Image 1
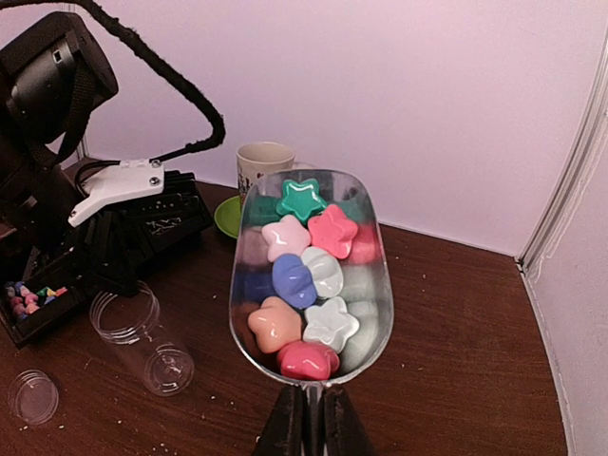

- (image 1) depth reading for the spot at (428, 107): 0.515 meters
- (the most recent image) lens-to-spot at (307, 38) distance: 0.503 meters
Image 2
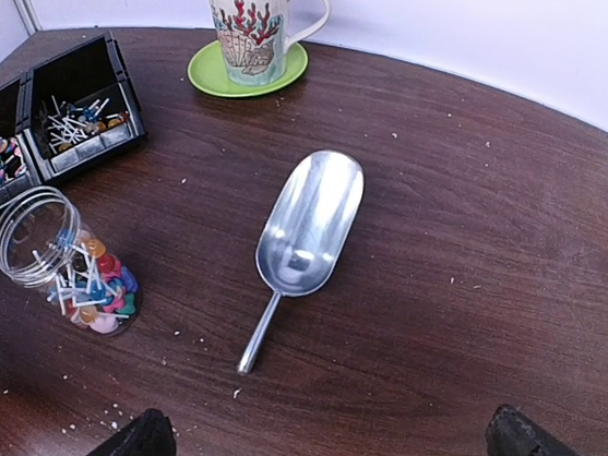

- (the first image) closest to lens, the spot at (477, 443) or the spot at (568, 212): The spot at (477, 443)
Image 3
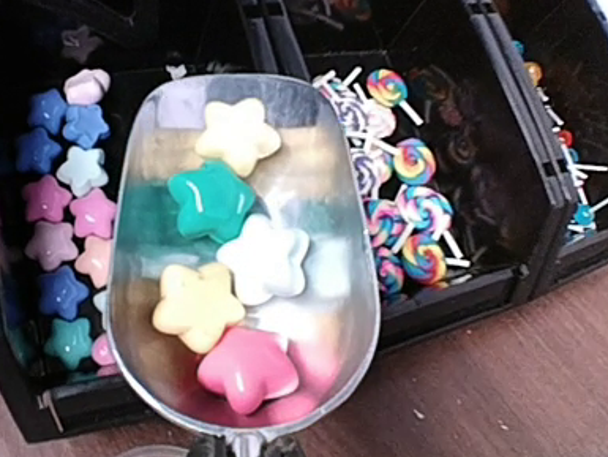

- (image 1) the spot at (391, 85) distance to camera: 0.511 meters
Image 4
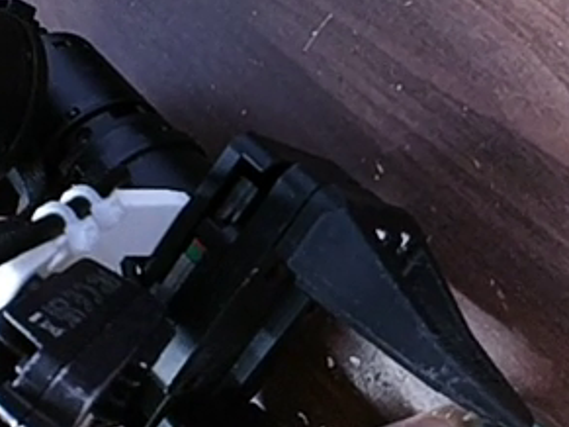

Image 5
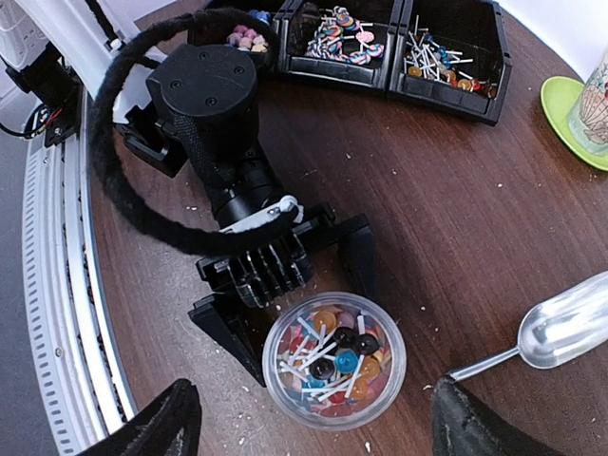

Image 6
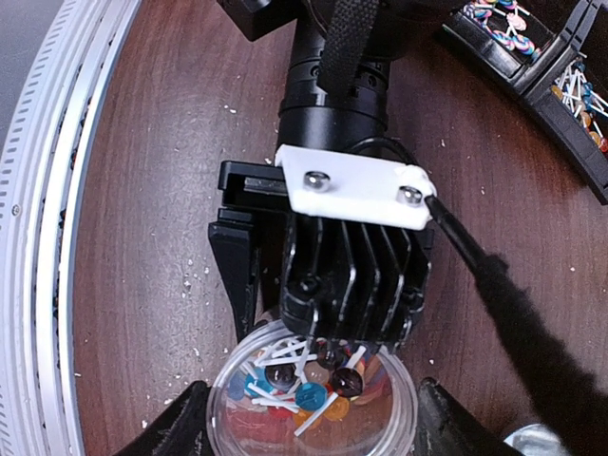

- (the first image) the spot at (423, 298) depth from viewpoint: 0.470 meters
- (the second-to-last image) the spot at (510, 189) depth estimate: 0.284 meters
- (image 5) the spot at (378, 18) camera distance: 0.381 meters
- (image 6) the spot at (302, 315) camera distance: 0.069 meters
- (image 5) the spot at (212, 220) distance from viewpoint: 0.299 meters
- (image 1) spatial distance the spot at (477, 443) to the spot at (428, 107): 0.515 meters
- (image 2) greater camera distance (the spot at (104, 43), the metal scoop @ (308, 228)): The spot at (104, 43)
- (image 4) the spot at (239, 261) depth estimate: 0.162 meters
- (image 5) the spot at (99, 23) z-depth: 0.155 meters
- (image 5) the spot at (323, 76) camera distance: 0.314 meters
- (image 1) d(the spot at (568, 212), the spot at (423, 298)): 0.362 meters
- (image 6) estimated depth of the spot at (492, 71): 0.208 meters
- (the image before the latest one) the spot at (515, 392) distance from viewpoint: 0.215 meters
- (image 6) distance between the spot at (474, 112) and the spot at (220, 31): 0.229 meters
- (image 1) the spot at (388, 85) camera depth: 0.514 meters
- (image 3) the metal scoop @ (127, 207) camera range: 0.121 meters
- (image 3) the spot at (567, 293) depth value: 0.307 meters
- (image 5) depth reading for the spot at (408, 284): 0.261 meters
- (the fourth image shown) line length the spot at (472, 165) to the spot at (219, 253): 0.098 meters
